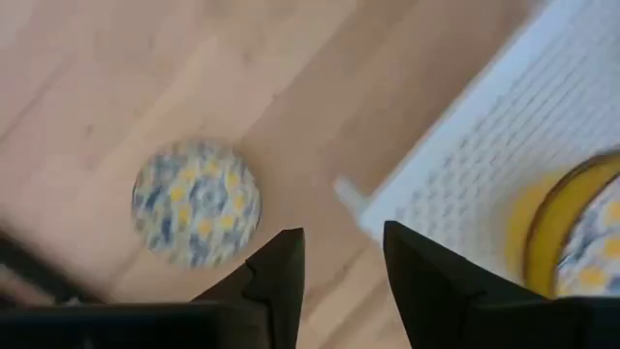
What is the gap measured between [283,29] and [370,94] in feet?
0.39

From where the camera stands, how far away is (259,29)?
331 mm

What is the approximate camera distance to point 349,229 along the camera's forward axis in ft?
1.23

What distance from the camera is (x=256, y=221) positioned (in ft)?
1.18

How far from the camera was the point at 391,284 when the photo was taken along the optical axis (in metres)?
0.10

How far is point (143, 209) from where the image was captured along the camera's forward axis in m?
0.33

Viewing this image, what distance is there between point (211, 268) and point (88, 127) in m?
0.20

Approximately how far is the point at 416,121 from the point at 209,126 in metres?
0.23

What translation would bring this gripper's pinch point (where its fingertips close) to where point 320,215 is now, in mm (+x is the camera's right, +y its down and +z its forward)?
(-2, 25, 260)

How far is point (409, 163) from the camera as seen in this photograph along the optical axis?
8.00 inches

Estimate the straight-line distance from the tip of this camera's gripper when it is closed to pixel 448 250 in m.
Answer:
0.04

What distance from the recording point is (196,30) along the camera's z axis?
32.5 centimetres

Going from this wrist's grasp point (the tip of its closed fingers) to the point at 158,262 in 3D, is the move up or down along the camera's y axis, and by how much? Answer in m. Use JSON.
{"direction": "down", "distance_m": 0.078}

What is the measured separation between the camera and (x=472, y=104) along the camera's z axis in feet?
0.66

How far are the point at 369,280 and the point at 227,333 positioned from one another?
37.1 centimetres

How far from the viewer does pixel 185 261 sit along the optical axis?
0.34m

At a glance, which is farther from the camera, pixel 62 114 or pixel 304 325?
pixel 304 325

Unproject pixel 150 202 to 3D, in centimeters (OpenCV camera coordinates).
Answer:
(-17.1, 2.5, 32.9)

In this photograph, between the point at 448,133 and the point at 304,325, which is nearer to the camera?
the point at 448,133

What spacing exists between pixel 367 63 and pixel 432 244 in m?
0.30

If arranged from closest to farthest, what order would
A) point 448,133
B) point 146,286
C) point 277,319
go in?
point 277,319 < point 448,133 < point 146,286

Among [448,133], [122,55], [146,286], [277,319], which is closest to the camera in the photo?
[277,319]

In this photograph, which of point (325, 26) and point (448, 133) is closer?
point (448, 133)

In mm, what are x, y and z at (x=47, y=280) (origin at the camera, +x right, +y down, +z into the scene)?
(-289, 112, 339)

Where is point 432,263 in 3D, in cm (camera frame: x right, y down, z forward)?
(2.8, 2.0, 7.2)

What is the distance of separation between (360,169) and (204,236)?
190 mm

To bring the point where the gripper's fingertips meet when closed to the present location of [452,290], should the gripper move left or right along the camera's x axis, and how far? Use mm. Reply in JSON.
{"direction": "right", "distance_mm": 18}
